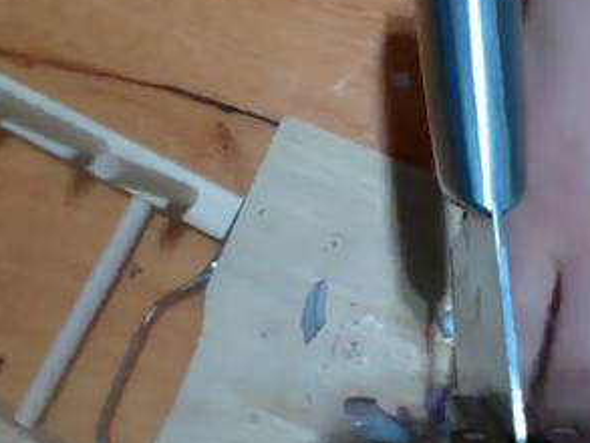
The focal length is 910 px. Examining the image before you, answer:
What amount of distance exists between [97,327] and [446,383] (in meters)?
0.146

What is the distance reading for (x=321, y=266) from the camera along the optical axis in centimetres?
35.8

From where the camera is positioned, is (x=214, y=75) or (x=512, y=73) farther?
(x=214, y=75)

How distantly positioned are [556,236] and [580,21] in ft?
0.188

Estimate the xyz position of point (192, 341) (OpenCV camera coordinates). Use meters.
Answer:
(-0.042, 0.050, 0.380)

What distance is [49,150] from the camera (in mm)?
380

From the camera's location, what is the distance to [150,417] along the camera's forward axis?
0.379m

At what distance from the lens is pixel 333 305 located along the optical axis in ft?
1.169

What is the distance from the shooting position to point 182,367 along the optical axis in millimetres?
379

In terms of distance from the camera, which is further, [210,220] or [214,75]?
[214,75]

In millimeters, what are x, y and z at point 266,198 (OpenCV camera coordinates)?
(-11, -9, 363)

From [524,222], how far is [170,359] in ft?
0.614

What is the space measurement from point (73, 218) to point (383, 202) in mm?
134

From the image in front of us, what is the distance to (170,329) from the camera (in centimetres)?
38.2

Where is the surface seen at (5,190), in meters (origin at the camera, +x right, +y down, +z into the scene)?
(-0.125, -0.014, 0.398)

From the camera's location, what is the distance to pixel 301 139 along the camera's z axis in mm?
364

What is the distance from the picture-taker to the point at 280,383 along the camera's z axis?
0.356 metres

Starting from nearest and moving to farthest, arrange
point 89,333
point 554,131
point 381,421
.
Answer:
point 554,131 → point 381,421 → point 89,333

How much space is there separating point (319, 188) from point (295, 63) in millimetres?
60

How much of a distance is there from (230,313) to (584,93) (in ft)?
0.575

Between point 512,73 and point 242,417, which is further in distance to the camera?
point 242,417

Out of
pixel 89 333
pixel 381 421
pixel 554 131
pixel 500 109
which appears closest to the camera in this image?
pixel 500 109

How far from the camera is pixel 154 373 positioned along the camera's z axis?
381 millimetres
